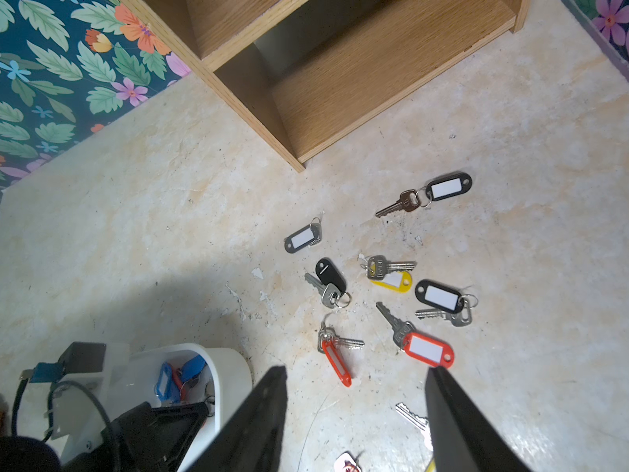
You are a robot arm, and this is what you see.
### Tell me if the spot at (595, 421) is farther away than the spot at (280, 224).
nope

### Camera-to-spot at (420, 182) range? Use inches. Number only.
11

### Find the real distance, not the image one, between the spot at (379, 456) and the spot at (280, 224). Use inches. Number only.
10

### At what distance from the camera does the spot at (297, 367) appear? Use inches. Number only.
12

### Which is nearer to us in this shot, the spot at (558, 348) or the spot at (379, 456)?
spot at (558, 348)

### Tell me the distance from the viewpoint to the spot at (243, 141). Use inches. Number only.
17

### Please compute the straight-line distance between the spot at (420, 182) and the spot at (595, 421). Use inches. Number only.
10

